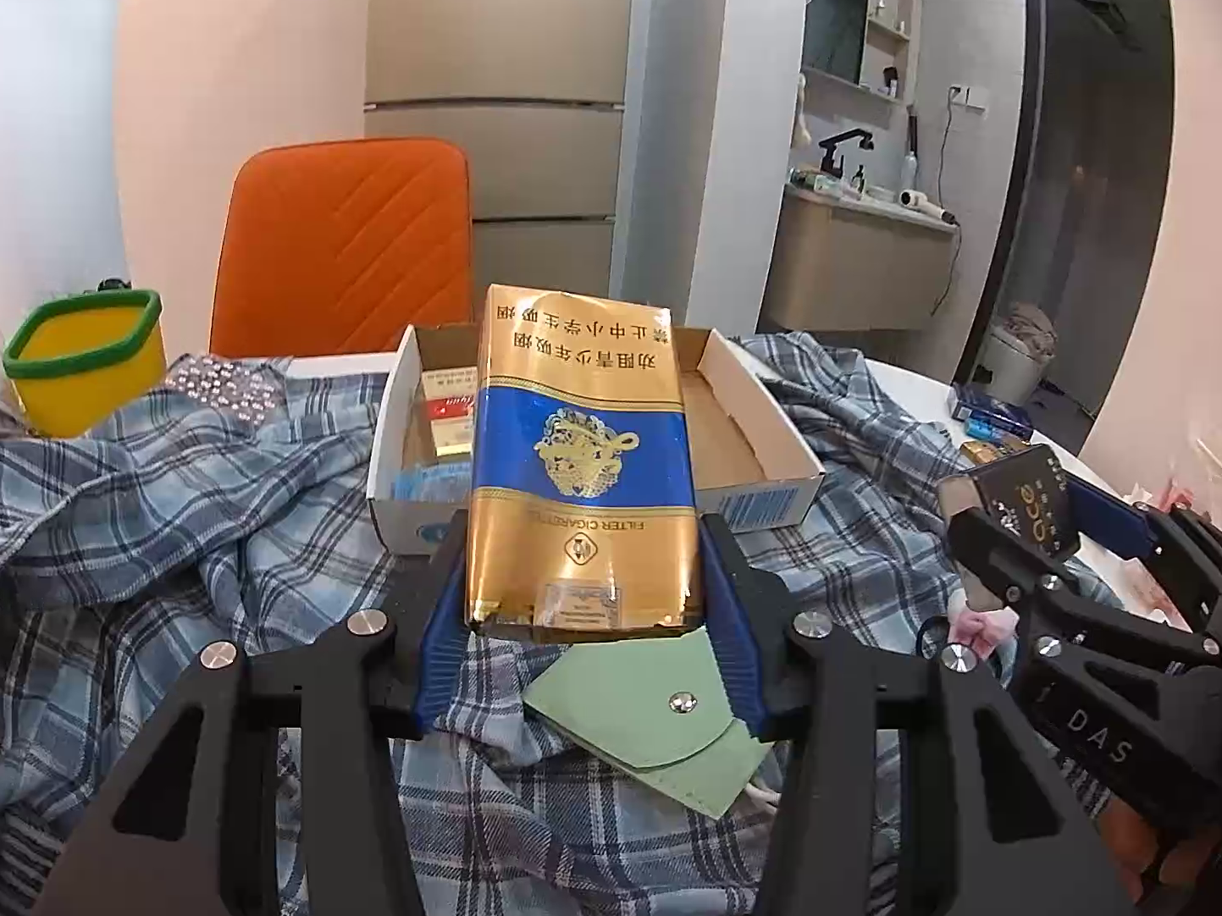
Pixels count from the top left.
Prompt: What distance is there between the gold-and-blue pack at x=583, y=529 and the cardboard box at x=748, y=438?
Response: 0.269 m

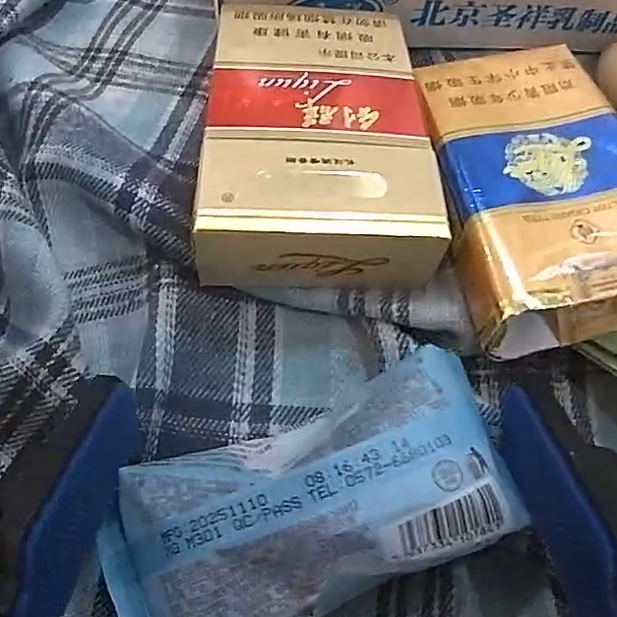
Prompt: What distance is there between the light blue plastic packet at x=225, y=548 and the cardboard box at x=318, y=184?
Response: 0.078 m

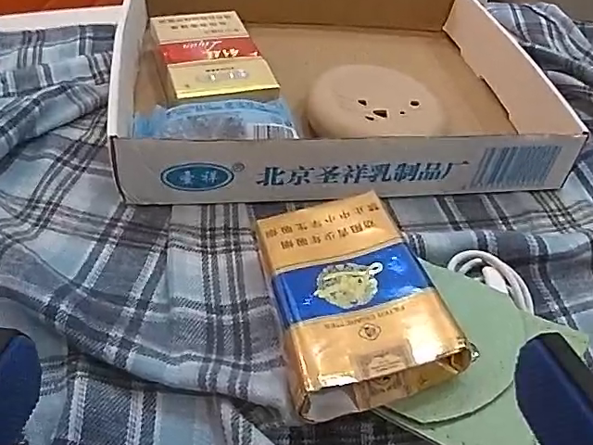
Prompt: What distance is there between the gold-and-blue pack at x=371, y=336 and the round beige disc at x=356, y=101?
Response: 0.161 m

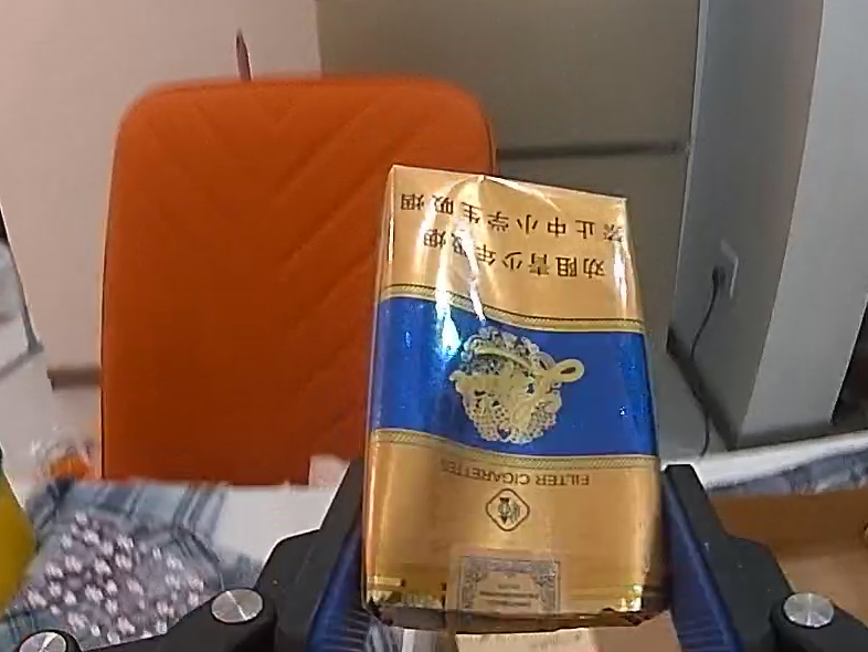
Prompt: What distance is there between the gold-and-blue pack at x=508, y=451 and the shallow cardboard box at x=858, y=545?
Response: 0.295 m

